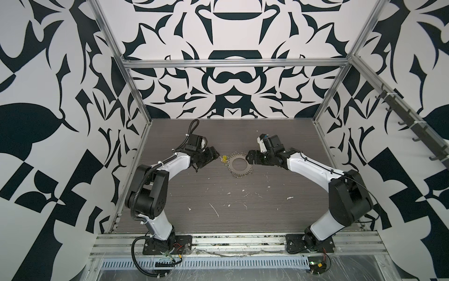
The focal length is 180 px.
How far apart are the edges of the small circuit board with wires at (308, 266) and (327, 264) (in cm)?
7.6
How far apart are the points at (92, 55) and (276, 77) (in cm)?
90.6
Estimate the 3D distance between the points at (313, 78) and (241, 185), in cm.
74.8
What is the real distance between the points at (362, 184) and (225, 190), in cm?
59.1
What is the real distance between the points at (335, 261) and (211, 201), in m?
0.569
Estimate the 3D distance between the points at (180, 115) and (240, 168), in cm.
57.9
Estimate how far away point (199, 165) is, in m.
0.872
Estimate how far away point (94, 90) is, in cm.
75.9
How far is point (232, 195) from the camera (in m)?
0.896
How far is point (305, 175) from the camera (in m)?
0.588
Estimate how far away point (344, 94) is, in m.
1.002
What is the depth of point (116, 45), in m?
0.876
